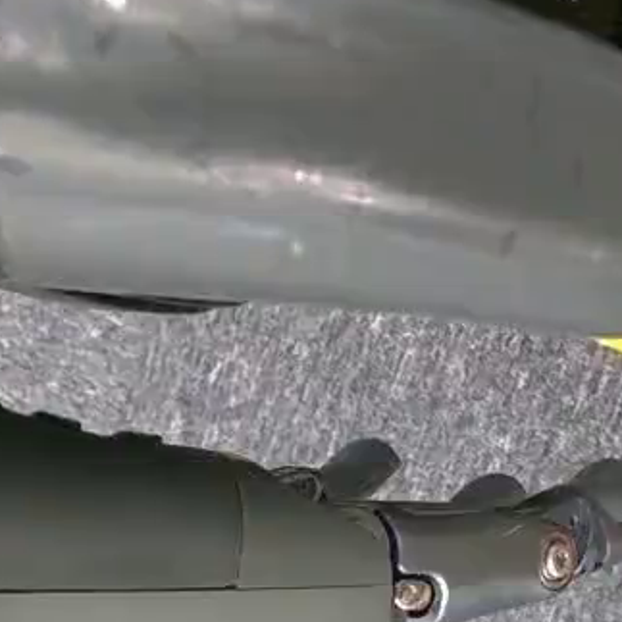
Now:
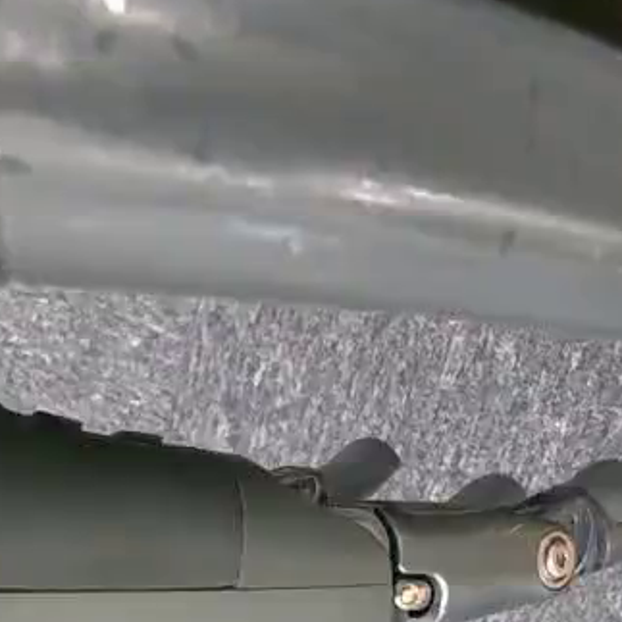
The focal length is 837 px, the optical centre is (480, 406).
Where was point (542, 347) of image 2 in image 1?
[490, 365]
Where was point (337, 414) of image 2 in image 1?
[289, 417]
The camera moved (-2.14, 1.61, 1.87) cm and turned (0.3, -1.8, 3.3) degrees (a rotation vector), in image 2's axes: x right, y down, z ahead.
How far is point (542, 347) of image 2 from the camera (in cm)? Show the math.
Same point in image 1: (490, 365)
Lens distortion: small
Without the rotation = (490, 365) rotated by (-0.3, 1.8, -3.3) degrees = (514, 368)
Parallax in x = 514 - 542 = -28 px
Pixels from centre = 514 - 480 = 34 px
Depth = (focal length * move right - pixels from centre * move ahead) / parallax = (837 * (-2.14) - 34 * 1.87) / (-28) = (-1791.18 - 63.58) / (-28) = -1854.76 / (-28) = 66.2 cm
